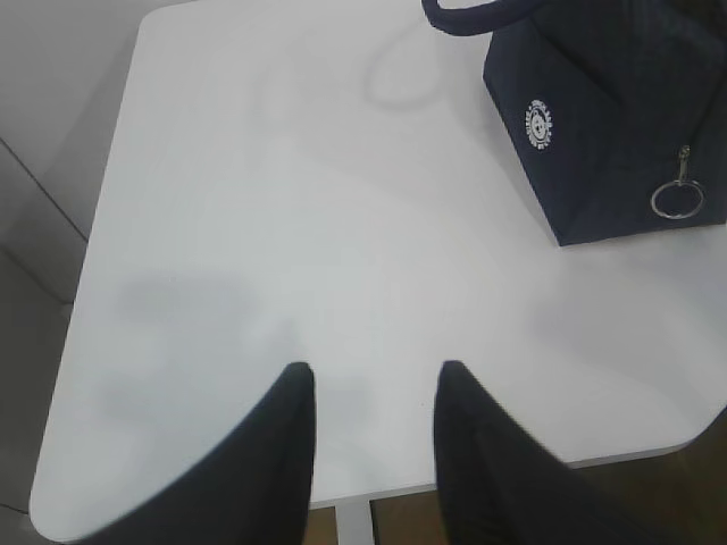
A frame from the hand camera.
Query: Approach-axis distance from fingertips to the small round white logo, please.
Result: ~27.6 cm.
Query: For the small round white logo, what's the left/right correction for the gripper?
Result: Right by 11.1 cm.
Query: Q: in the gripper's own frame, how should the end effector translate to align with the bag @ (607, 87)?
Result: Right by 12.5 cm, up by 5.1 cm.
Query: Determine the axial distance between the fingertips and the bag @ (607, 87).
Result: ~21.3 cm.
